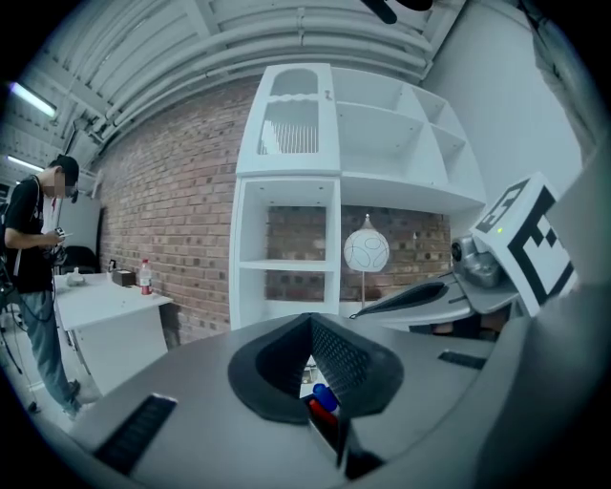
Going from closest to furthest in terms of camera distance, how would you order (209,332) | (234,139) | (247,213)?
(247,213) < (209,332) < (234,139)

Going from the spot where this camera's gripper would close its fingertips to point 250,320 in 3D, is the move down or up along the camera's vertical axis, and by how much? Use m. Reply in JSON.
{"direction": "down", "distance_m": 0.206}

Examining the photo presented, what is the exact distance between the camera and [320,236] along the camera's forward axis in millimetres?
672

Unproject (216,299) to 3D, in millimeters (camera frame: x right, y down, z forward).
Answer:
(-480, 305, 662)

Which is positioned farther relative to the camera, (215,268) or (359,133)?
(215,268)

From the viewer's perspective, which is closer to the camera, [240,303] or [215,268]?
[240,303]

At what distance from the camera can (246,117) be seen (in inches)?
28.97

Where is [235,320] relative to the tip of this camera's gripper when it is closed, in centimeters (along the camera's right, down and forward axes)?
(-21.0, 16.8, 24.4)

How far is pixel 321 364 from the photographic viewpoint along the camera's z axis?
0.274 feet

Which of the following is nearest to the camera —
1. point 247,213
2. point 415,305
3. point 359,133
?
point 415,305

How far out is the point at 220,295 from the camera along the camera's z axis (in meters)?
0.664

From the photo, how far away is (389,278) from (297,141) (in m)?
0.706

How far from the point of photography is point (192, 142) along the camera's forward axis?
2.410ft

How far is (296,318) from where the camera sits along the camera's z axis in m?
0.099

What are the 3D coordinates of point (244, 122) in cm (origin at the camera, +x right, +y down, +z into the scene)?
(-40.1, -77.1, 73.3)

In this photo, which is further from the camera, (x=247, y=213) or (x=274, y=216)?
(x=274, y=216)

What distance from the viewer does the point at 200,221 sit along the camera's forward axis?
695mm

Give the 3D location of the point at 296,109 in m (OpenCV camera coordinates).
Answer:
(-0.036, -0.453, 0.389)

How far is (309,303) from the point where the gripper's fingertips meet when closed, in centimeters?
51.0

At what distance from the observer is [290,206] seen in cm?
68.5

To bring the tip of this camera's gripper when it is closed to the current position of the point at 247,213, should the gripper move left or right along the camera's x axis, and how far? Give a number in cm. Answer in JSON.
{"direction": "left", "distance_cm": 18.5}

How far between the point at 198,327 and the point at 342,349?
979 mm

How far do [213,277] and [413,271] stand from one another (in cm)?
105.2

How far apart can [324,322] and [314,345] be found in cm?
2.2

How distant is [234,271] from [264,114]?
0.518 meters

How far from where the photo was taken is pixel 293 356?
0.249ft

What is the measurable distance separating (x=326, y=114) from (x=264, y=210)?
41.3 centimetres
